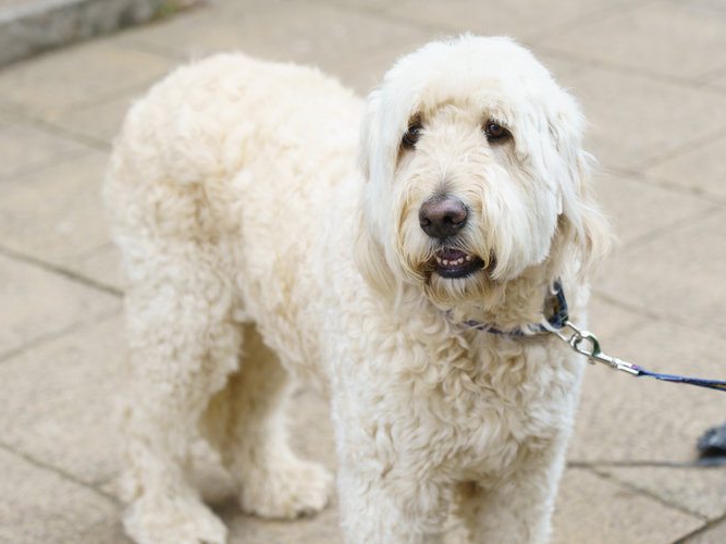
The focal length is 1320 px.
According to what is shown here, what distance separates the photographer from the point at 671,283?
5976 millimetres

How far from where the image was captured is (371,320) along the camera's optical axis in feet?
11.6

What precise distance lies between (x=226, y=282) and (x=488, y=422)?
1158mm

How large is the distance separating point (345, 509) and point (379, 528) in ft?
0.49

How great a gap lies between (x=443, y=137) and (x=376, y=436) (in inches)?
33.7

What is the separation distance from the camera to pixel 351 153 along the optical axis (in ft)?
13.1

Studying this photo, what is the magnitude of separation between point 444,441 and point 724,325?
98.7 inches

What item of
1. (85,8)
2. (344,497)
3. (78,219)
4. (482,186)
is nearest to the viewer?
(482,186)

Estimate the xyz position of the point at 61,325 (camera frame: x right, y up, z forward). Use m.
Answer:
(-1.35, -0.24, 5.90)

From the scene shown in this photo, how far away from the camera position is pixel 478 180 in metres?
3.08

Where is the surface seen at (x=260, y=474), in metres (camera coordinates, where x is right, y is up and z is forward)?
(-0.36, -0.72, 4.68)

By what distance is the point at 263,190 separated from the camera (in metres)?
4.02

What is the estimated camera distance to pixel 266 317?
4075mm

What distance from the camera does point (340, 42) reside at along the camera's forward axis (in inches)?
356

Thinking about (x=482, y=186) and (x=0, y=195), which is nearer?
(x=482, y=186)

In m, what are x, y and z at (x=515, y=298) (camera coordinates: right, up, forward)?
(0.39, -0.07, 3.37)

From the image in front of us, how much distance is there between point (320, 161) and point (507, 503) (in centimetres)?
116

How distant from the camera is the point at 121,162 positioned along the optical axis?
4418 millimetres

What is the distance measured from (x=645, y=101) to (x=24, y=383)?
4227 millimetres

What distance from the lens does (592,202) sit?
331 centimetres

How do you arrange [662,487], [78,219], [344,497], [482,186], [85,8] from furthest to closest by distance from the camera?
[85,8], [78,219], [662,487], [344,497], [482,186]

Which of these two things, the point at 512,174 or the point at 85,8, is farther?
the point at 85,8

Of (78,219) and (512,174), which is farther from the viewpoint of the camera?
(78,219)
